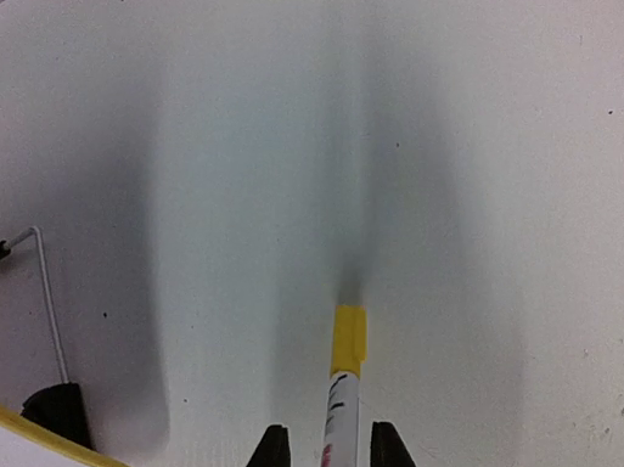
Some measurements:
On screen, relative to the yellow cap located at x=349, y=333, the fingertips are lower.
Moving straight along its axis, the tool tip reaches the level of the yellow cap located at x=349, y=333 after 7.1 cm.
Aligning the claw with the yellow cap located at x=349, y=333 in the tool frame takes 0.5 cm to the right and 2.6 cm down.
